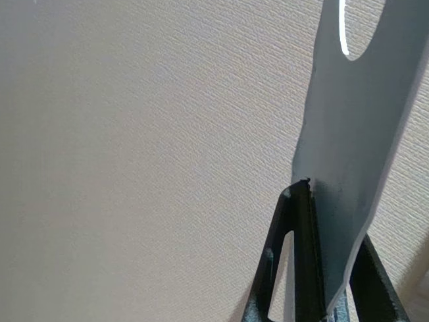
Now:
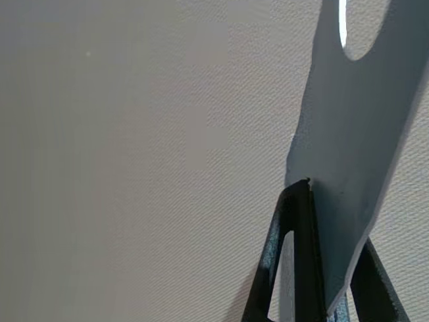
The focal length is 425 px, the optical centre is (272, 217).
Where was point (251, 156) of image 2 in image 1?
[162, 95]
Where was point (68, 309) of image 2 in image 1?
[31, 248]
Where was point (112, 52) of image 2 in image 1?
[53, 4]
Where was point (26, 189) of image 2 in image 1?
out of view
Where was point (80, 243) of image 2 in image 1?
[38, 185]
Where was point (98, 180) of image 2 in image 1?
[48, 125]
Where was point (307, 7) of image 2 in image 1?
out of view
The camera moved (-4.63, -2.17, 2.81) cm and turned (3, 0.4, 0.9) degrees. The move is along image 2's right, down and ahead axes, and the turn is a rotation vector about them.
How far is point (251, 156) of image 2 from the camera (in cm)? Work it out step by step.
Match in image 1: (162, 95)
Lens distortion: small
Without the rotation = (162, 95) rotated by (-3, -0.4, -0.9) degrees = (159, 120)
Parallax in x = 159 − 251 = -92 px
Pixels from centre = 159 − 272 = -113 px
Depth = (focal length × move right − pixels from centre × move ahead) ÷ parallax = (425 × (-4.63) − (-113) × 2.81) ÷ (-92) = (-1967.75 − (-317.53)) ÷ (-92) = -1650.22 ÷ (-92) = 17.9 cm
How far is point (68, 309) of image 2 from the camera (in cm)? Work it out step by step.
Match in image 1: (31, 248)
Lens distortion: small
Without the rotation = (31, 248) rotated by (-3, -0.4, -0.9) degrees = (26, 274)
Parallax in x = 26 − 68 = -42 px
Pixels from centre = 26 − 272 = -246 px
Depth = (focal length × move right − pixels from centre × move ahead) ÷ parallax = (425 × (-4.63) − (-246) × 2.81) ÷ (-42) = (-1967.75 − (-691.26)) ÷ (-42) = -1276.49 ÷ (-42) = 30.4 cm
